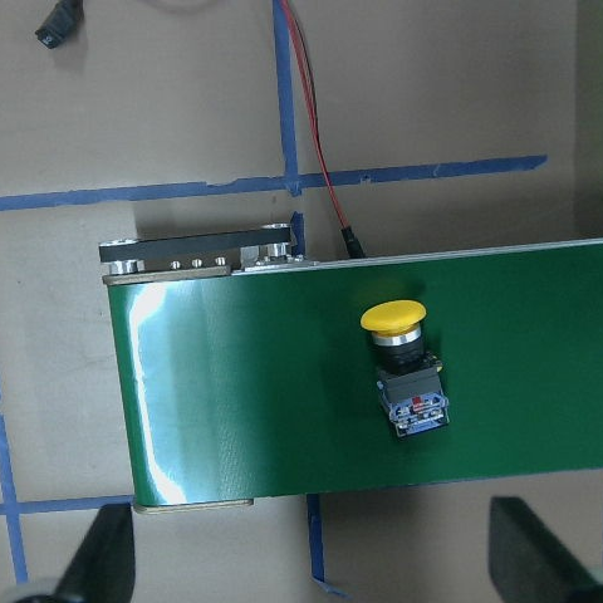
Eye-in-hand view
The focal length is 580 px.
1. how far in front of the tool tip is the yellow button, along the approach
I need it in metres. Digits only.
0.19
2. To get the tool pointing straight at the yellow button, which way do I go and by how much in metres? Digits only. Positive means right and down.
[0.06, -0.03]
